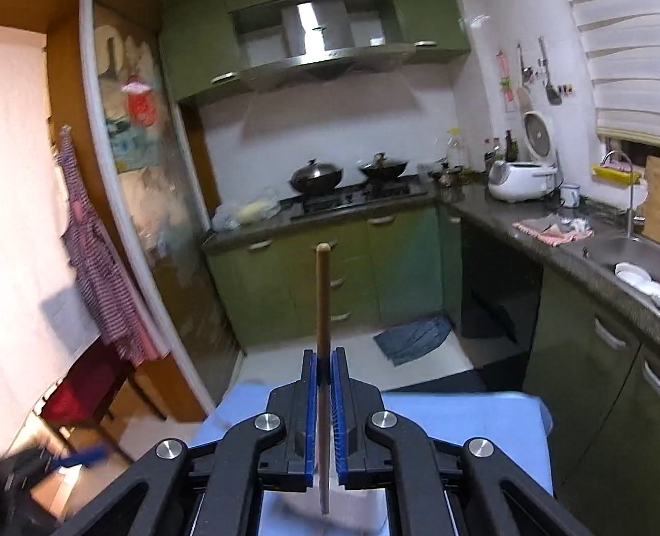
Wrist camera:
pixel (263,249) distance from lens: 164 cm
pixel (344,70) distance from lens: 162 cm
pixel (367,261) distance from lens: 170 cm
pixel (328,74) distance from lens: 165 cm
